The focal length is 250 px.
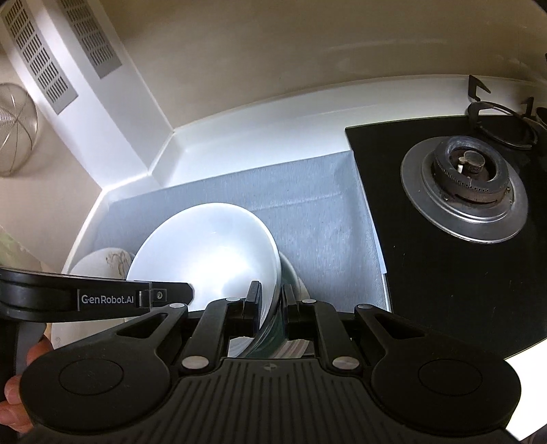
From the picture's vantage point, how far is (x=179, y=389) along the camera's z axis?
0.045 m

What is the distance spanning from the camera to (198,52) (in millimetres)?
389

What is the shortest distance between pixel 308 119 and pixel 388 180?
0.235 meters

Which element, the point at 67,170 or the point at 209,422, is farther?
the point at 67,170

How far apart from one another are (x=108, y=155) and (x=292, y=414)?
52.0cm

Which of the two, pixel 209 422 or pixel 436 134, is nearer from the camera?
pixel 209 422

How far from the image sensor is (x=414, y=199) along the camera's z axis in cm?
28.9

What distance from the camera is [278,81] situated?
444 millimetres

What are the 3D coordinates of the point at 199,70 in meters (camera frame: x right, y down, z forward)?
(-0.147, -0.311, 0.422)

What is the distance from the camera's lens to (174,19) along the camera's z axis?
1.069 feet

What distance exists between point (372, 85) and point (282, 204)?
1.034ft

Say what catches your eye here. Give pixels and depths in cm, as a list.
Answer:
- black hob (444, 266): 22.8 cm

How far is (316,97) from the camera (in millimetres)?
453

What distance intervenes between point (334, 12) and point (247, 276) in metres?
0.455

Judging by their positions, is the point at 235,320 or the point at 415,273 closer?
the point at 235,320

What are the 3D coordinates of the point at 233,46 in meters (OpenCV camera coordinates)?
(-0.075, -0.337, 0.383)

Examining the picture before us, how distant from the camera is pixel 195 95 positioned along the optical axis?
0.467m

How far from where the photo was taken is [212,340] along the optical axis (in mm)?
67
